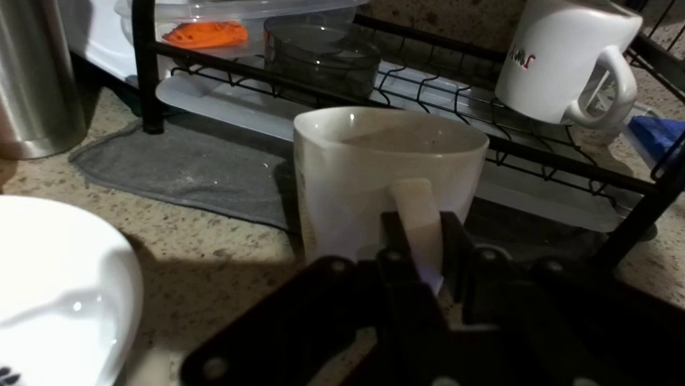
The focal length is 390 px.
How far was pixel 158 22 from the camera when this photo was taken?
1.037ft

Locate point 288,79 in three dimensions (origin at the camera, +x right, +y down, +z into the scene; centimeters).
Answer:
(-4.3, -8.5, 29.4)

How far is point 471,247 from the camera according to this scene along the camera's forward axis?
5.30 inches

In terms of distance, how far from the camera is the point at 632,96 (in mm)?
317

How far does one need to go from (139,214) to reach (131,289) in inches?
4.99

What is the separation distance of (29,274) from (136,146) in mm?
147

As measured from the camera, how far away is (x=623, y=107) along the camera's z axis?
0.322m

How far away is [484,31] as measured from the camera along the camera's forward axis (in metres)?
0.476

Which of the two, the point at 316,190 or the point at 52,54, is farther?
the point at 52,54

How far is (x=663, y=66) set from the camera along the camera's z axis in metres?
0.309

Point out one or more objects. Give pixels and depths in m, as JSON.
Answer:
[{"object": "white round bowl", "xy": [59, 279], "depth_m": 0.191}, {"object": "whitish-grey cylindrical mug", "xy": [348, 214], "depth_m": 0.176}, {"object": "speckled grey-beige stone-look countertop", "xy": [176, 230], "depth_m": 0.267}]

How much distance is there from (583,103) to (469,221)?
0.165 metres

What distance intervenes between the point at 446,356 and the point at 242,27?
0.350 m

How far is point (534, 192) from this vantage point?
11.67 inches

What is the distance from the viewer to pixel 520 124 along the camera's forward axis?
0.386m

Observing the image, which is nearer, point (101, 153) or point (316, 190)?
point (316, 190)

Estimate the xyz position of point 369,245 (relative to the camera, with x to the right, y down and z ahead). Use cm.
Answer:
(1.1, 2.4, 17.9)

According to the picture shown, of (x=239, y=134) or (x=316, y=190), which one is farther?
(x=239, y=134)
